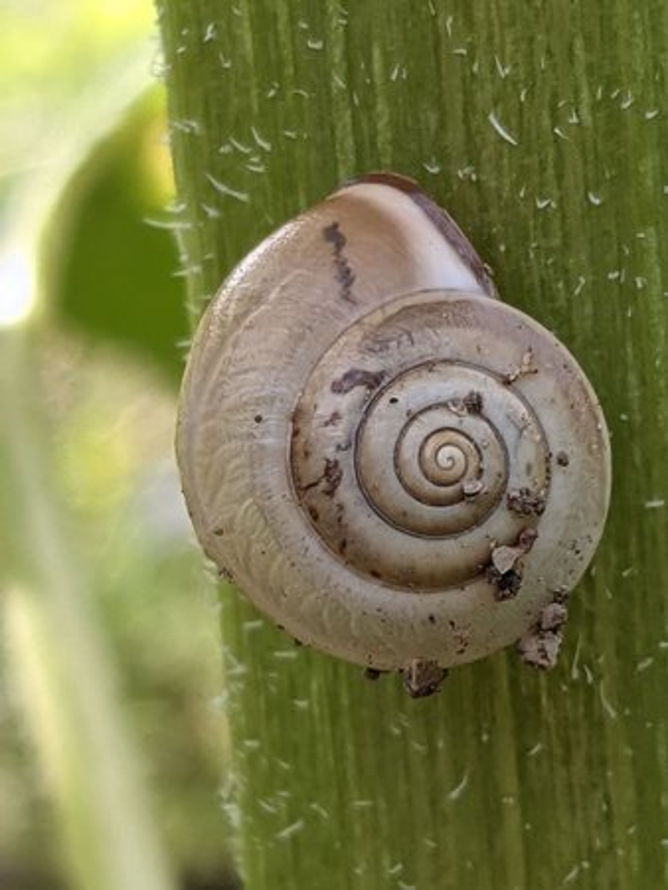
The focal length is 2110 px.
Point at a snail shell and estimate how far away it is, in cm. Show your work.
Location: (388, 440)
Endpoints: (289, 222), (487, 653)
Span in the image = √((487 − 289)² + (653 − 222)²) = 474 px
Real span ≈ 1.4 cm
Depth = focal length × real span / span in the image = 2110 × 1.4 / 474 = 6.2 cm
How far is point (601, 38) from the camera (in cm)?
6.2
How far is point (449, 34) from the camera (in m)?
0.06
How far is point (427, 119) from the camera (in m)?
0.06
